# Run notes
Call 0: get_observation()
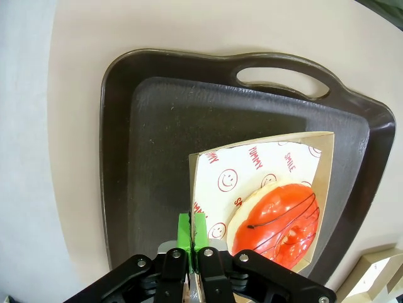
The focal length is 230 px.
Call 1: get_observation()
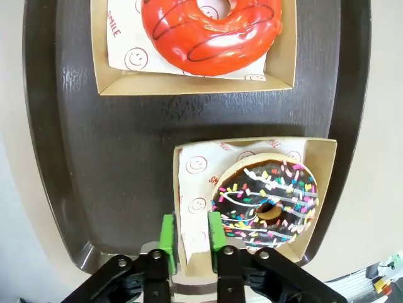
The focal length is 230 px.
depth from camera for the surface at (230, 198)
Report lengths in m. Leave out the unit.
0.179
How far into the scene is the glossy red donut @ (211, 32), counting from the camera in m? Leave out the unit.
0.123
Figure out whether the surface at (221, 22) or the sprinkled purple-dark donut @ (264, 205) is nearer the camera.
surface at (221, 22)
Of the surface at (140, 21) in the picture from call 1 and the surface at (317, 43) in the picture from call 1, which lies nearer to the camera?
surface at (140, 21) in the picture from call 1
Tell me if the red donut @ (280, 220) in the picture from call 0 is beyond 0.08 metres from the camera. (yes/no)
yes
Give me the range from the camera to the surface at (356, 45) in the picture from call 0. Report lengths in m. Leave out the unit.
0.183
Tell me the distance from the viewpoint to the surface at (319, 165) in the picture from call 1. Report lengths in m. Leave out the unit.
0.192
